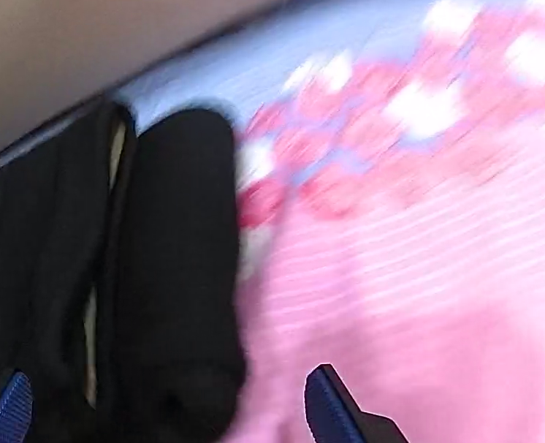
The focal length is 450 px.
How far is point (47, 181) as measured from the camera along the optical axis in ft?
0.584

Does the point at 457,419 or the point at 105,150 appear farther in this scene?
the point at 105,150

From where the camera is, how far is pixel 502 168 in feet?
0.620

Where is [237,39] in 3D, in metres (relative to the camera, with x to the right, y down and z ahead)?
(-0.021, -0.137, 0.322)

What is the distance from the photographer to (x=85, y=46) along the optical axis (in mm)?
256

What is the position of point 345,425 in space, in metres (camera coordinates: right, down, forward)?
(0.017, 0.042, 0.089)

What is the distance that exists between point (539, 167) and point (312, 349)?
0.133 meters

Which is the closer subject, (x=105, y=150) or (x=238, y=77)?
(x=105, y=150)

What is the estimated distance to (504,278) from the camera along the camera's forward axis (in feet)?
0.510

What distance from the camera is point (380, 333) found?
159mm

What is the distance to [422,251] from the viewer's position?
176 millimetres

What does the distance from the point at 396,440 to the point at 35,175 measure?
0.179 metres

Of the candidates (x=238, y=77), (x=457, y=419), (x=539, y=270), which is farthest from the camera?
(x=238, y=77)

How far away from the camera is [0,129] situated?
291mm

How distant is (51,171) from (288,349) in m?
0.125

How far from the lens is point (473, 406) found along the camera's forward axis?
0.422 ft

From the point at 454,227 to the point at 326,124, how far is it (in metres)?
0.095

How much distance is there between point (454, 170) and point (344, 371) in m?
0.105

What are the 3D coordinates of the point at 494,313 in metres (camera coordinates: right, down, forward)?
(0.082, 0.030, 0.148)

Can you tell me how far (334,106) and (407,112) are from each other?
0.138 ft

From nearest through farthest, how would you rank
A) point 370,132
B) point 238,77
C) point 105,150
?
point 105,150 → point 370,132 → point 238,77

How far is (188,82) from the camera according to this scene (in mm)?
317
